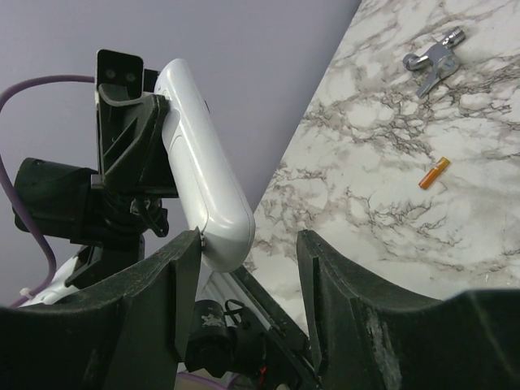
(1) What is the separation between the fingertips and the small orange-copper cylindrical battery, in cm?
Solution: The small orange-copper cylindrical battery sits 32.0 cm from the gripper's fingertips.
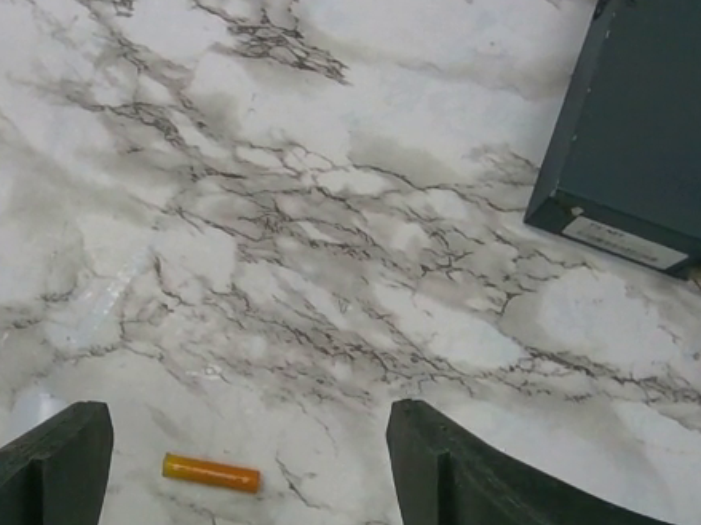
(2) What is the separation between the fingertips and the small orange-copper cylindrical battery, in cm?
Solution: The small orange-copper cylindrical battery sits 13.7 cm from the gripper's fingertips.
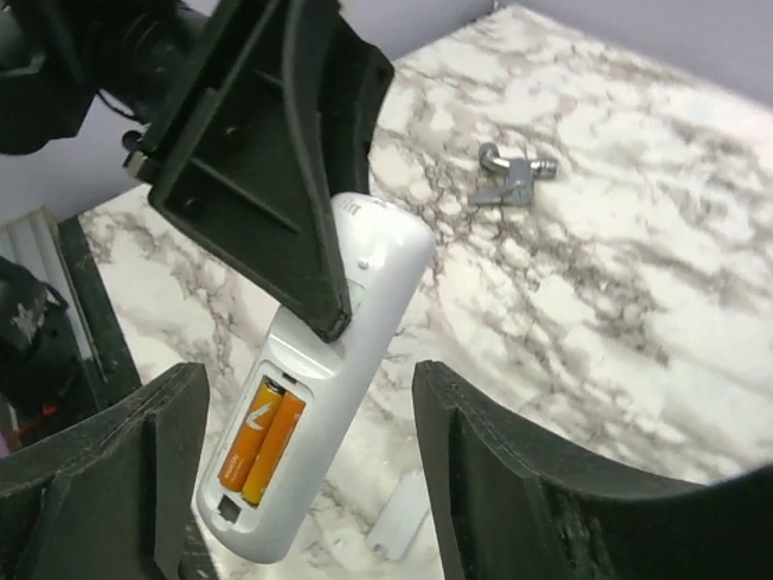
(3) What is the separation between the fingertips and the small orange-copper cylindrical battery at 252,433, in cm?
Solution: The small orange-copper cylindrical battery at 252,433 sits 6.1 cm from the gripper's fingertips.
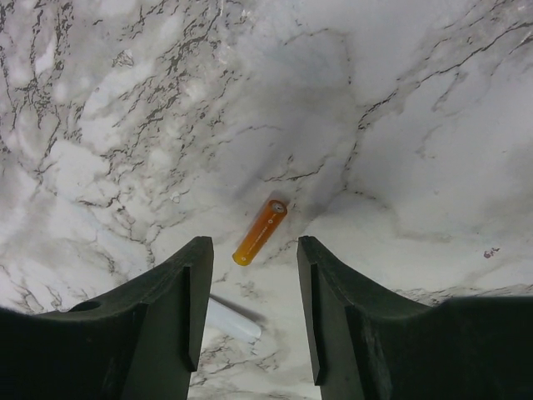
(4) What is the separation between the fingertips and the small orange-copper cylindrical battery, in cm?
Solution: The small orange-copper cylindrical battery sits 1.7 cm from the gripper's fingertips.
